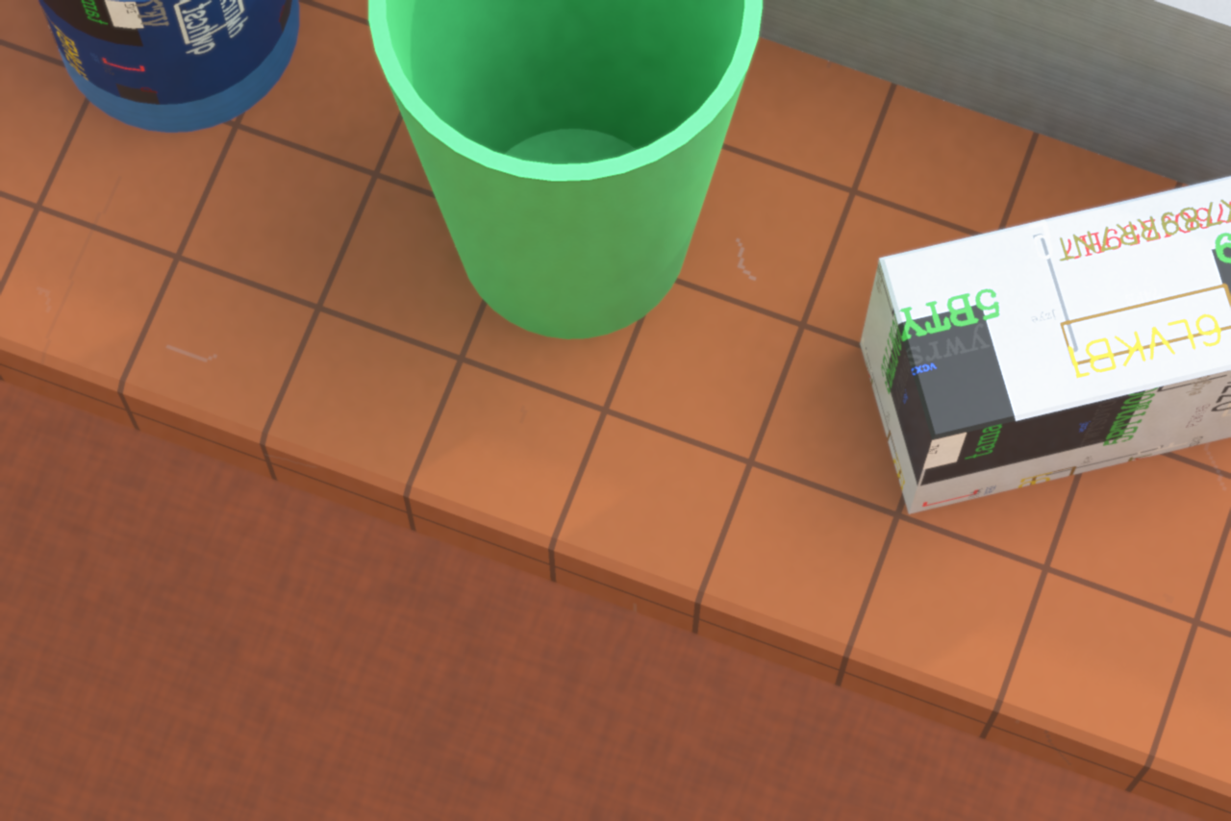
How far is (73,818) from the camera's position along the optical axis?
1.511 m

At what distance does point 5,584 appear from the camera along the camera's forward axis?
1.546 metres

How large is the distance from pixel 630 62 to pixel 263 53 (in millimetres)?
78

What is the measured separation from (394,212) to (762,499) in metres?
0.097

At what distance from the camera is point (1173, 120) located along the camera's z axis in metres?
0.643

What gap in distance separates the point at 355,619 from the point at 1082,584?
926mm

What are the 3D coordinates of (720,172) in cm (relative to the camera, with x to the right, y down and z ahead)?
(2.2, -4.9, 67.0)

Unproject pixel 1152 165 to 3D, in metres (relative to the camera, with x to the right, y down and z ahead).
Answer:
(0.111, -0.051, 0.667)

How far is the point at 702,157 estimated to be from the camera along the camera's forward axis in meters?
0.572

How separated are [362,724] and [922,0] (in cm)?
93.7

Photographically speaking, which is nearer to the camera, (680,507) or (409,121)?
(409,121)

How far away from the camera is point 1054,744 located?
644 mm

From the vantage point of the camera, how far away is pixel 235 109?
2.197 feet

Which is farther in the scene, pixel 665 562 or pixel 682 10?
pixel 665 562

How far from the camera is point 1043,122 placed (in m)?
0.667

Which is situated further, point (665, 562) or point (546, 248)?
point (665, 562)

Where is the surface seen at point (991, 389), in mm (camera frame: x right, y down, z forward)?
(70, -4, 601)

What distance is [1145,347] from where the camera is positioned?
0.603m

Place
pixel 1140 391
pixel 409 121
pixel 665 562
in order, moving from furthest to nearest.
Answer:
pixel 665 562 > pixel 1140 391 > pixel 409 121

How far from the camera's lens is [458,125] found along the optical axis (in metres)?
0.635

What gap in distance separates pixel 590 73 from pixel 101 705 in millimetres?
937

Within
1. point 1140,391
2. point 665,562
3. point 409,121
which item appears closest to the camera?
point 409,121

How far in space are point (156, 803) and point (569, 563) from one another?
899 mm
